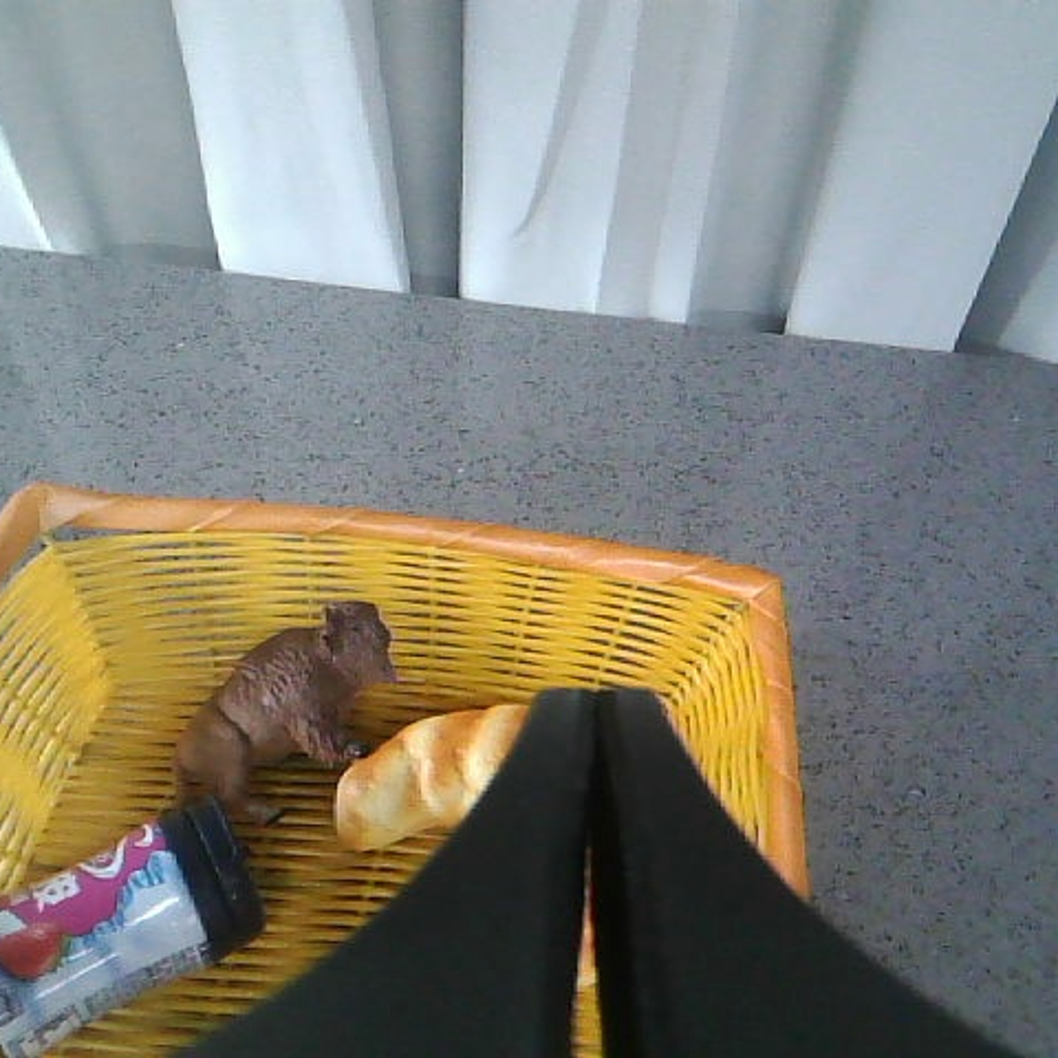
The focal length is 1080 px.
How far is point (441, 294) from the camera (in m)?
0.611
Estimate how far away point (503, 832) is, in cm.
8.2
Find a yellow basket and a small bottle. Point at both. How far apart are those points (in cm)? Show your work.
Yellow basket: pixel (51, 682), depth ≈ 39.2 cm
Small bottle: pixel (56, 953), depth ≈ 31.4 cm
Offset in the image plane ≈ 7.6 cm
Depth offset = 39.2 − 31.4 = 7.8 cm
Straight-line distance = √(offset in the image plane² + depth offset²) = √(7.6² + 7.8²) = 10.9 cm
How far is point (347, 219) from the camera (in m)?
0.560
